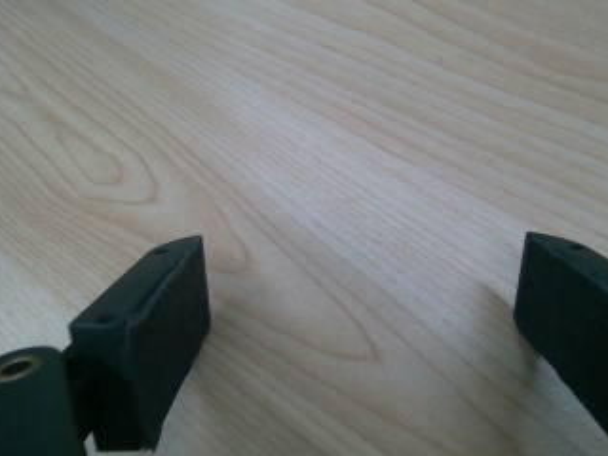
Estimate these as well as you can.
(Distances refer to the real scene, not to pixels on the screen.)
### How far apart, point to point, are the point at [223, 428] and the point at [487, 82]?
roughly 135 mm

### I'd like the distance from the camera to the point at [114, 120].
roughly 139 mm

### Is the point at [529, 361] less than 80 mm out from the lens? Answer yes or no.
no

### I want the one farther from the camera, the point at [223, 428] or the point at [588, 344].
the point at [223, 428]

